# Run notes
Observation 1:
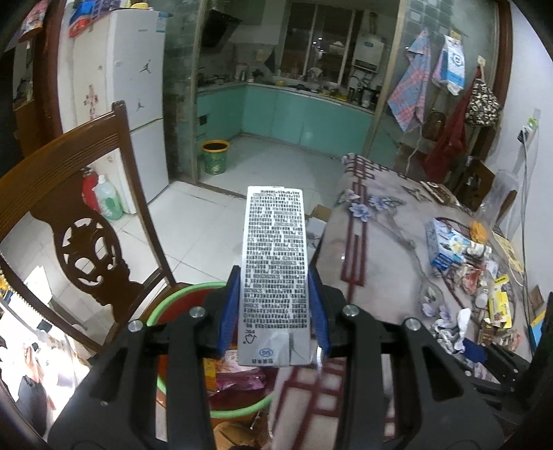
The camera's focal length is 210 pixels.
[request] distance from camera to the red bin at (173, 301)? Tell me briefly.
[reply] Looks like 1.1 ft.
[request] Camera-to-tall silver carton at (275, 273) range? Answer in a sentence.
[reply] The camera is 0.4 ft from the tall silver carton at (275, 273).
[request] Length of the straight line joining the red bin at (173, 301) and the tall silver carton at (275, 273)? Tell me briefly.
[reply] Close to 1.0 ft.
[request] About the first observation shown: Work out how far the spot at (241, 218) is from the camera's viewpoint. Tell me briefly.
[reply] Roughly 4.9 ft.
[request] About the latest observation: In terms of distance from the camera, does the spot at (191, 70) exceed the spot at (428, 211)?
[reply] Yes
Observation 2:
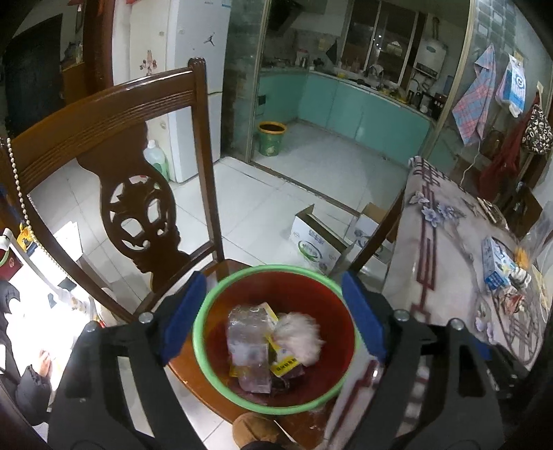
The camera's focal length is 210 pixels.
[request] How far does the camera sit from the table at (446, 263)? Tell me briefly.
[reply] Somewhere near 1.0 ft.
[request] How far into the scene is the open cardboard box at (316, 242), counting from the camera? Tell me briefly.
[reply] The depth is 3.6 ft.
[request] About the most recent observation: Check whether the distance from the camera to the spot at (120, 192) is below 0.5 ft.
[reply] No
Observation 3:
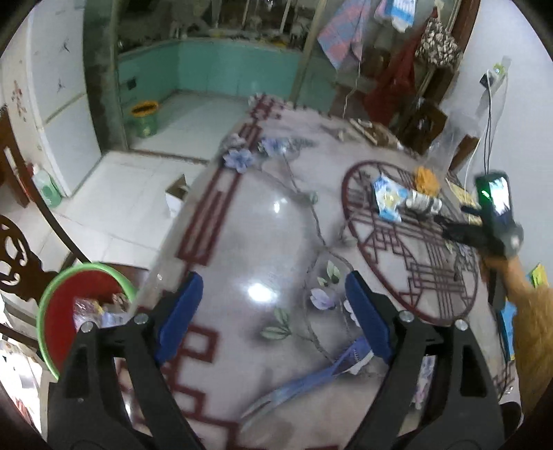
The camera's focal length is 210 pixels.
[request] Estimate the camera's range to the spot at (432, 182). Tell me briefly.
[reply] Somewhere near 1.5 ft.
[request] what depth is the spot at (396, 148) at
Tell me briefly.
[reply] 1.9 ft from the camera.
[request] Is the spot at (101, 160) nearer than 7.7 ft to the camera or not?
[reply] Yes
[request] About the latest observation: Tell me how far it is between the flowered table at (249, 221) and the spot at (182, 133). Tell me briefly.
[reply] About 5.7 ft, straight-line.
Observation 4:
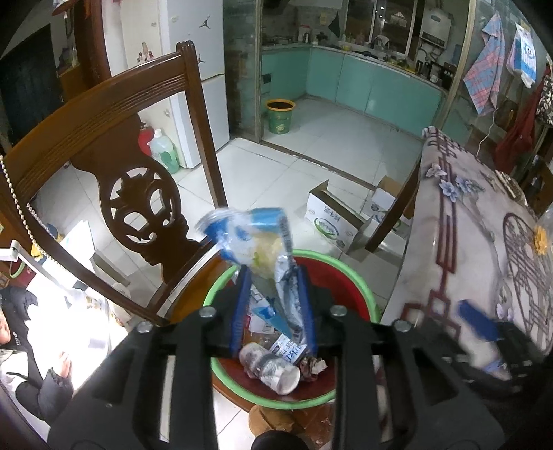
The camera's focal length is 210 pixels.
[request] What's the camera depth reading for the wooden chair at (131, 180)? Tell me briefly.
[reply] About 1.0 ft from the camera.
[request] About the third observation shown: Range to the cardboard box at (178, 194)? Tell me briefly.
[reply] It's about 3.2 ft away.
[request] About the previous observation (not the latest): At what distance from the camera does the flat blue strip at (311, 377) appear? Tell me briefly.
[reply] It's about 0.6 ft away.
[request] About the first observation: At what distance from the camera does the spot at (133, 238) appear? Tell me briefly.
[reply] It's 4.0 ft away.
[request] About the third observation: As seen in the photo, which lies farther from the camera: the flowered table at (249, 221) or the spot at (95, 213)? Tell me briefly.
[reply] The spot at (95, 213) is deeper.
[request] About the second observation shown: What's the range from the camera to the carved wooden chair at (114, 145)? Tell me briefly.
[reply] 0.8 ft or so.
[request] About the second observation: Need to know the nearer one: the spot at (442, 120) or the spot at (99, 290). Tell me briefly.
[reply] The spot at (99, 290), I think.
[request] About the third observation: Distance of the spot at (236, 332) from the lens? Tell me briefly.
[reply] Roughly 0.7 ft.
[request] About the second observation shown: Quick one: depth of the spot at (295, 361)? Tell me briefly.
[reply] Approximately 1.1 ft.
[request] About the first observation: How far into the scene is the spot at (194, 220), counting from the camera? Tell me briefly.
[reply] It's roughly 4.7 ft from the lens.
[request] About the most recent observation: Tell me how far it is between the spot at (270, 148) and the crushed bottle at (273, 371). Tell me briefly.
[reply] I get 5.3 ft.
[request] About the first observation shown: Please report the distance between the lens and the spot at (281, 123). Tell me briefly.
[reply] I'd say 8.4 ft.
